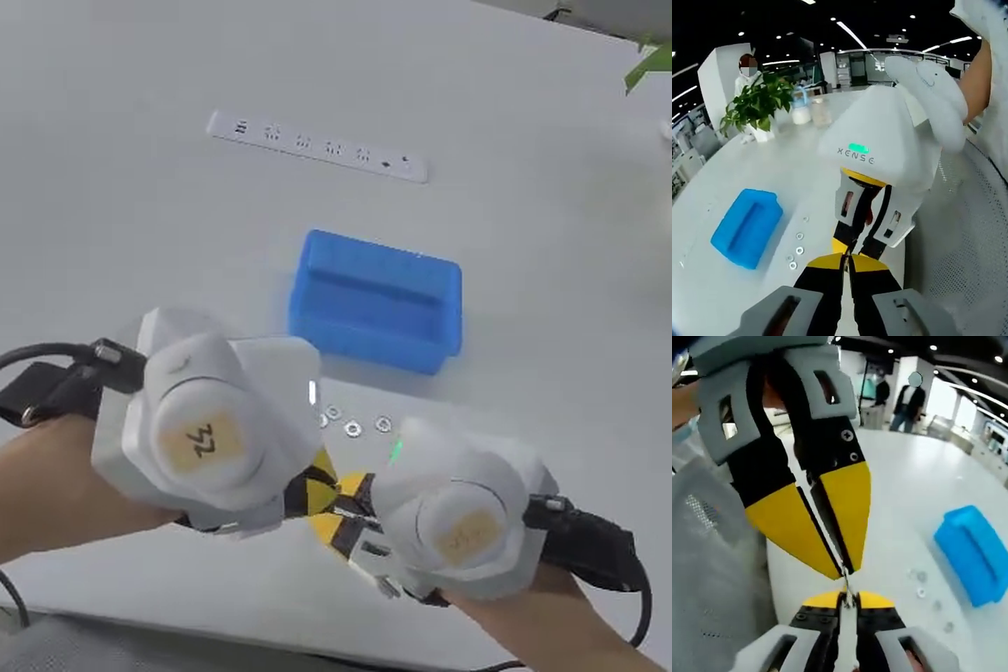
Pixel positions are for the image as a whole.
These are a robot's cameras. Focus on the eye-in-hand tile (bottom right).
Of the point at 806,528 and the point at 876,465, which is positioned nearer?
the point at 806,528

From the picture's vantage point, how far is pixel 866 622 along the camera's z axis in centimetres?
6.1

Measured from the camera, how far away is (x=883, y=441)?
56.8 cm

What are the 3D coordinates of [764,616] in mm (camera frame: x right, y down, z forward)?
(-95, 133, 132)

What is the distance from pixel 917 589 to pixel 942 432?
2.854m

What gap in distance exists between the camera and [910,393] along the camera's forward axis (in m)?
1.509

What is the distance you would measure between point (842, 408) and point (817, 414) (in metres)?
0.012

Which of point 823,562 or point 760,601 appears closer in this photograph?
point 823,562

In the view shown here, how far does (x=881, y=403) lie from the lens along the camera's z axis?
181.7cm

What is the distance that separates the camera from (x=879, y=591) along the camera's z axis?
0.165m

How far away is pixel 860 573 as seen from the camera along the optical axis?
0.607 ft

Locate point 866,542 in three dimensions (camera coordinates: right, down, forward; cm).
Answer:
(4.0, 5.8, 22.1)

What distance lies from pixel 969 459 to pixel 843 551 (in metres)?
1.039

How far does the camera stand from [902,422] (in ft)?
6.045

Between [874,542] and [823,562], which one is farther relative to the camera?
[874,542]

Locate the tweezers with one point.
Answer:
(845, 591)

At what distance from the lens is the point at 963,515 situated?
22.9 cm

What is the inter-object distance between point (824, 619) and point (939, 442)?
1042mm
